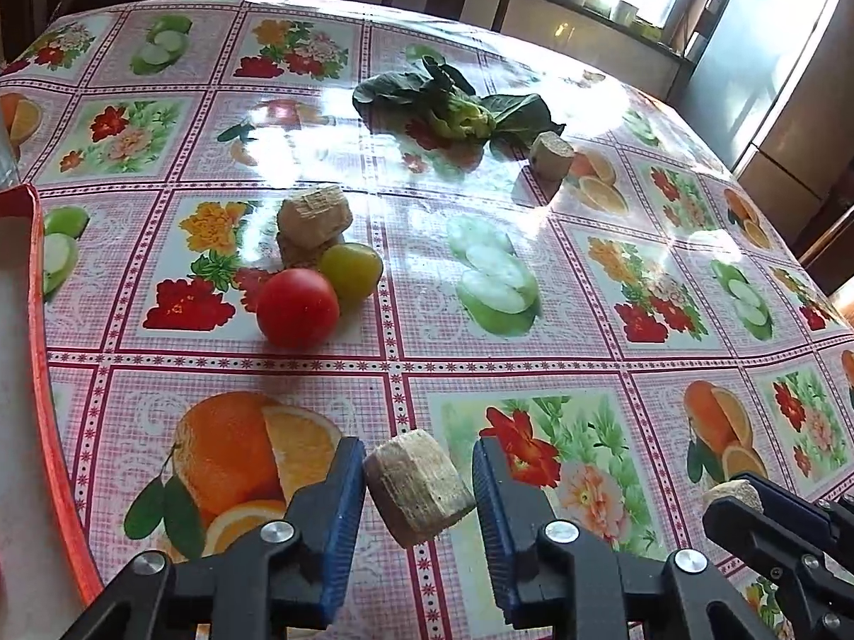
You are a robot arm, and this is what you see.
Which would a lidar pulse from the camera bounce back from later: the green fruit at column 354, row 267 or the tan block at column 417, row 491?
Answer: the green fruit
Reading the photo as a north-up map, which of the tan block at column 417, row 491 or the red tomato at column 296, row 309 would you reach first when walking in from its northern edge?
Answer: the red tomato
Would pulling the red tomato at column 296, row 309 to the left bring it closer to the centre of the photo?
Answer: no
